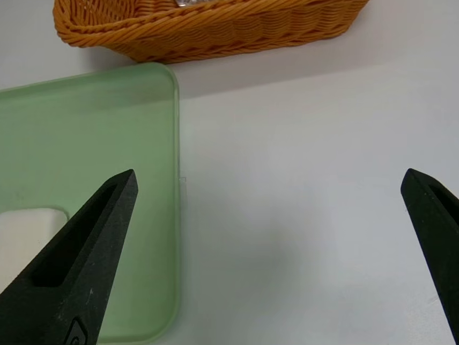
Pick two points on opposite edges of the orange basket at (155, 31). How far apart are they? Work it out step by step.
True size ≈ 25.8 cm
Opposite edges: (58, 31), (345, 31)
Apparent size = 345 − 58 = 287 px
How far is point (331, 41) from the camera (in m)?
0.345
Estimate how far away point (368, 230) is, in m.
0.279
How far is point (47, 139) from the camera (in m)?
0.364
